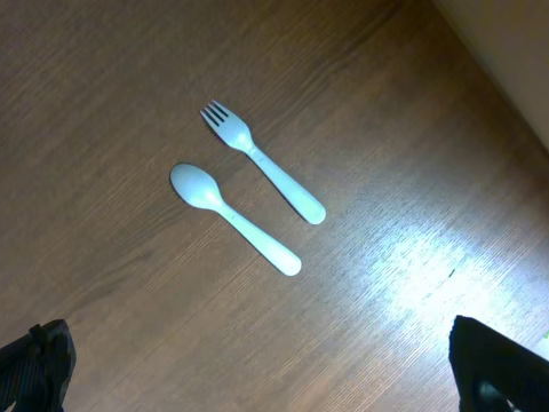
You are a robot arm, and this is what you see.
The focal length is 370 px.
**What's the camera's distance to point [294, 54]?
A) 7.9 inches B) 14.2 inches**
B

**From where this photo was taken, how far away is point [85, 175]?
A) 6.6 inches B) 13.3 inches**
B

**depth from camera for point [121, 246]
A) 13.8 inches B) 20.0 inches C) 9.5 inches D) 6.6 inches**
A

